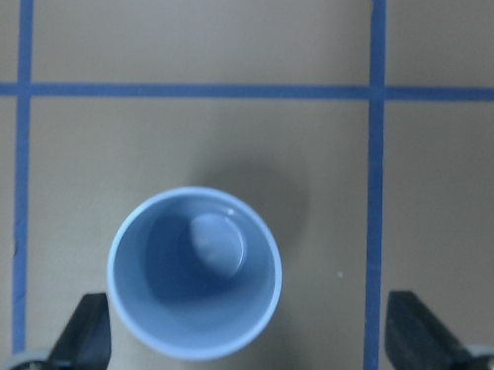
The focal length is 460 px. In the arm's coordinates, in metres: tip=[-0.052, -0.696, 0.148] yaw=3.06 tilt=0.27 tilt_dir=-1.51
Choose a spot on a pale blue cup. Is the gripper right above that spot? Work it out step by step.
Pale blue cup: at (196, 269)
Where the gripper would land: (245, 267)
Gap right in the picture ≈ -0.033 m
Gap up in the picture ≈ -0.003 m
Picture right, in the arm's axes = (cos(yaw), sin(yaw)) = (cos(3.06), sin(3.06)) = (-0.997, 0.082)
Picture up, in the arm's axes = (-sin(yaw), cos(yaw)) = (-0.082, -0.997)
Move = gap right × picture right + gap up × picture up = -0.033 × (-0.997, 0.082) + (-0.003) × (-0.082, -0.997) = (0.033, 0.000) m
Target = tip + move = (-0.052, -0.696) + (0.033, 0.000) = (-0.019, -0.696) m
Distance to move = √(0.033² + 0.000²) = 0.033 m
Lined up (within 0.02 m)? 0.033 ≥ 0.02, so no
